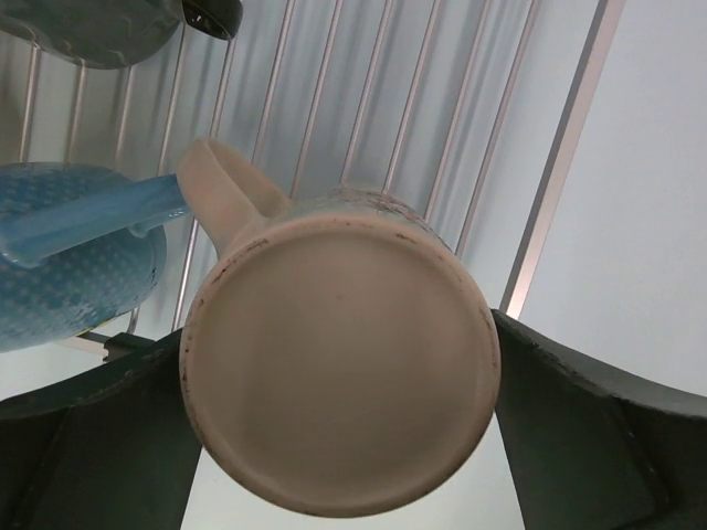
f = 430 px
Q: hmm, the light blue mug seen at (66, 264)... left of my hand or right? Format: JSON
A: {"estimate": "left"}
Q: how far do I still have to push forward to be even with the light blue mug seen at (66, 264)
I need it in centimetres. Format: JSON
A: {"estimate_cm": 2.2}
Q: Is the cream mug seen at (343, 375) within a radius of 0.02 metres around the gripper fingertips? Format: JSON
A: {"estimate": false}
